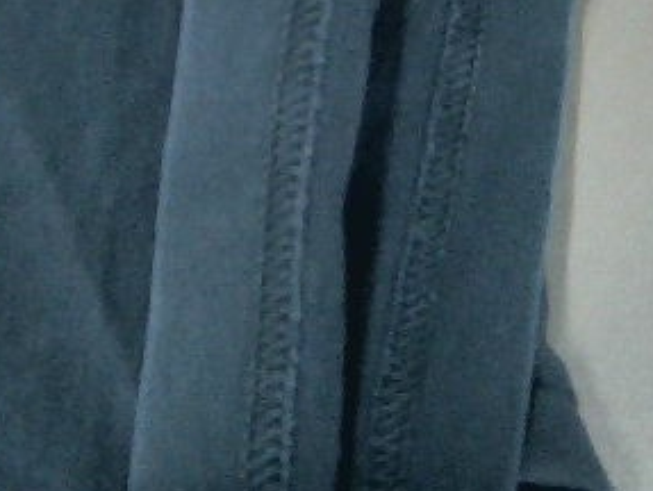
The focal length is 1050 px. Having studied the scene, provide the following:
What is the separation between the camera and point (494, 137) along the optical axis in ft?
0.55

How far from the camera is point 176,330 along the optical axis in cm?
15.6

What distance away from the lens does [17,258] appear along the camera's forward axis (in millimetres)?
182

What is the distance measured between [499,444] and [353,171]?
46mm

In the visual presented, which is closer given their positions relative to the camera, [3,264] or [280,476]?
[280,476]

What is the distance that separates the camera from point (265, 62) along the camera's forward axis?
16.2cm

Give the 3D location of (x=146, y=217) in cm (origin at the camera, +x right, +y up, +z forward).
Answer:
(-3.1, 0.5, 18.2)

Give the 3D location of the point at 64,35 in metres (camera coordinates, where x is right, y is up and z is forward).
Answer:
(-0.048, 0.039, 0.191)

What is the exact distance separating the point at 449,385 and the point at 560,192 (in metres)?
0.04

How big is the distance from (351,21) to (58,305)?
69 millimetres

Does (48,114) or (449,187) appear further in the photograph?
(48,114)

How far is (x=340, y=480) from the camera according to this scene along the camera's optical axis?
0.15 metres

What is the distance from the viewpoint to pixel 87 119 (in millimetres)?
187

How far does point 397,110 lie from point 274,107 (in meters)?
0.02

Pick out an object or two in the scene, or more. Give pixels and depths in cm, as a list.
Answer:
- double-stitched hem [358,167]: 16.6 cm

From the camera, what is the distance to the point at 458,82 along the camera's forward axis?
0.17m

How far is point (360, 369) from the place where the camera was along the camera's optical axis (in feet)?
0.52
